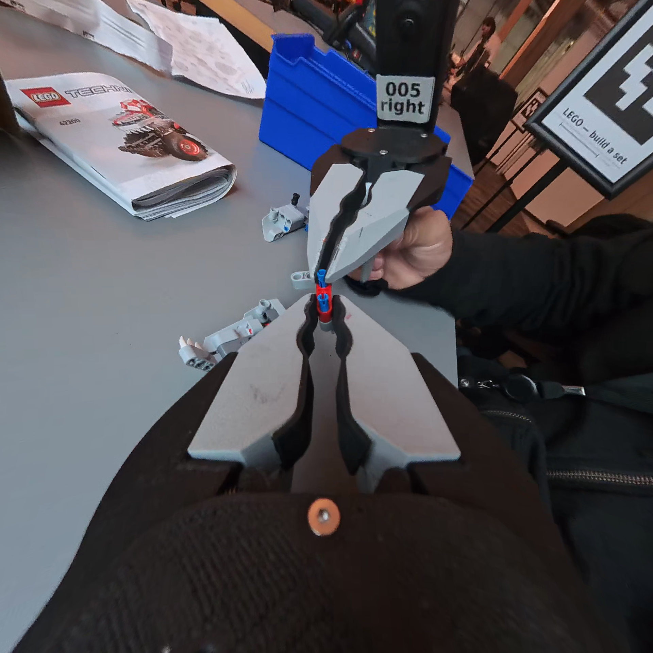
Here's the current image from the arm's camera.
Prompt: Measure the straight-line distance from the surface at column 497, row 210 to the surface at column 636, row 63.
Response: Around 153.7in.

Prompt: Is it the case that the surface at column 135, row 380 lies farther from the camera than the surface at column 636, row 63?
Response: No.

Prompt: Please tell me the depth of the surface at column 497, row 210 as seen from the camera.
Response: Around 148.7in.

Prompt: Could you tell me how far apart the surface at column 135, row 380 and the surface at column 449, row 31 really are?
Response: Around 10.2in.

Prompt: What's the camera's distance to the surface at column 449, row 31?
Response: Around 6.1in.

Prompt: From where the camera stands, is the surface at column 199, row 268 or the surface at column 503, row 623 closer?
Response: The surface at column 503, row 623.

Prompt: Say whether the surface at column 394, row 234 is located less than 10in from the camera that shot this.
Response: Yes.

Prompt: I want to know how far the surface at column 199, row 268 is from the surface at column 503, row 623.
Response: Around 8.7in.

